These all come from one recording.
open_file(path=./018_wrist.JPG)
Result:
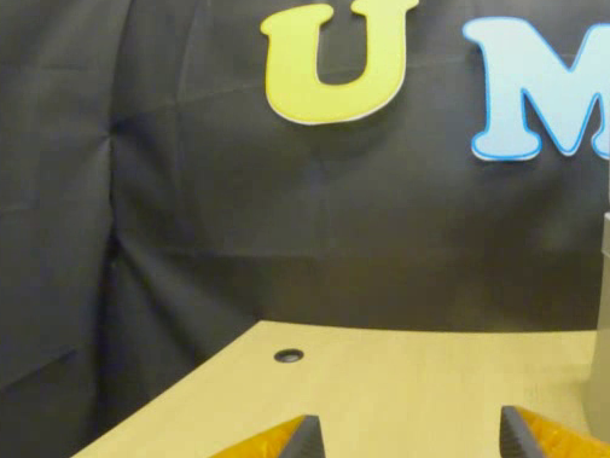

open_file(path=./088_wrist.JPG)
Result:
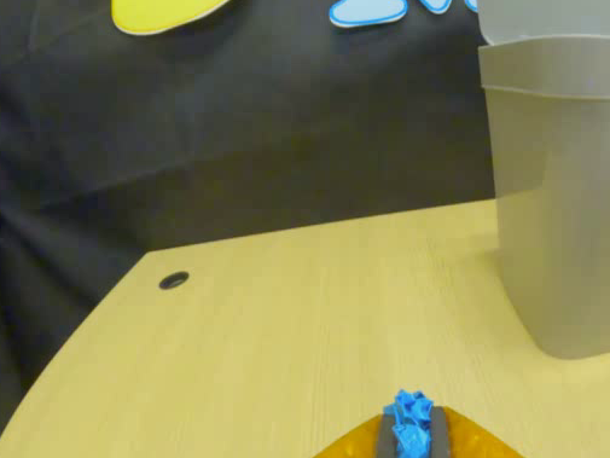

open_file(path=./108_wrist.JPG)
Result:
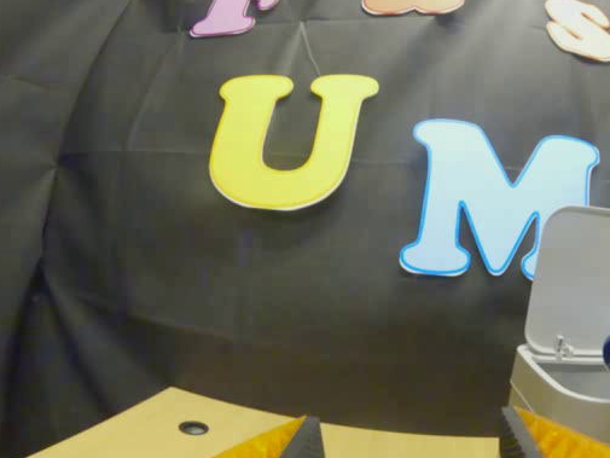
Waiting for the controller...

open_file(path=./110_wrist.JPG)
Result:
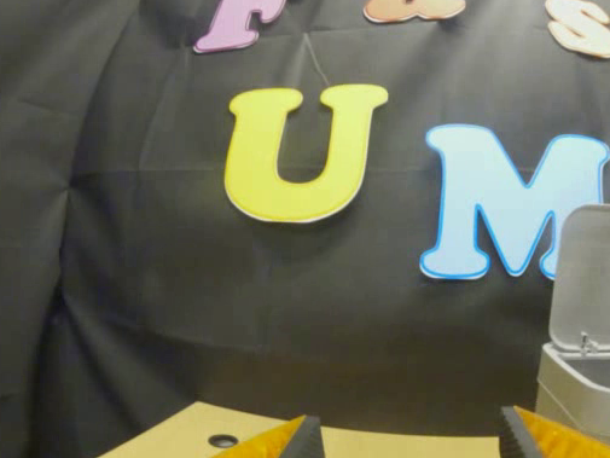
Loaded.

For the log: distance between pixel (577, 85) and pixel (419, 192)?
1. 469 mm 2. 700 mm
1
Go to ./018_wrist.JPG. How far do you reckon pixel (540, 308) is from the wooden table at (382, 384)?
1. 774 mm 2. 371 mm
2
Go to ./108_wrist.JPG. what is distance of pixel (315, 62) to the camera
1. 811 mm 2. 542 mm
1
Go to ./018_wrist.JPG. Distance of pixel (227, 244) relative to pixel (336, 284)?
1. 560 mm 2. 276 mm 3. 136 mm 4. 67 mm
2
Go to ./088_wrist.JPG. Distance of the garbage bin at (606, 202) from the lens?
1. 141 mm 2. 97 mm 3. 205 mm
3
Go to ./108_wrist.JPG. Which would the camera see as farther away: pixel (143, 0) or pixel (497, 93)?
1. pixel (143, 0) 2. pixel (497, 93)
1
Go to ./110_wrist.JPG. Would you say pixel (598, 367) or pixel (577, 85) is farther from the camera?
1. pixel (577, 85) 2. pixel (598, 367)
1
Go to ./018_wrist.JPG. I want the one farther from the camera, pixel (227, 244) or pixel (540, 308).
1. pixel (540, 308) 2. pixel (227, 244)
2
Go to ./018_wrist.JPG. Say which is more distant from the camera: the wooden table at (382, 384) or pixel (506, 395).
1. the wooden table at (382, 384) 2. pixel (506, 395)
1
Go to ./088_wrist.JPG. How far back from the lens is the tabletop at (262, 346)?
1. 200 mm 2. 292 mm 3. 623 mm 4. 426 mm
4
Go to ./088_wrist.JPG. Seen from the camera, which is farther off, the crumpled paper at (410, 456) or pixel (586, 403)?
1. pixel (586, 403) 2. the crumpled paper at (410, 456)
1
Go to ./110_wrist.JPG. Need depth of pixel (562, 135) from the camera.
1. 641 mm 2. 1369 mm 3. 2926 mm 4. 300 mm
1
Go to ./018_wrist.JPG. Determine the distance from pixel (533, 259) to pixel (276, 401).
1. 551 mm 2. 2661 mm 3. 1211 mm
1
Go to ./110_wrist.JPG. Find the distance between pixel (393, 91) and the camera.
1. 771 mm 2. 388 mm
1
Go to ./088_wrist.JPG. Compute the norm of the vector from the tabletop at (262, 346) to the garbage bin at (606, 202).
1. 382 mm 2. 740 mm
1
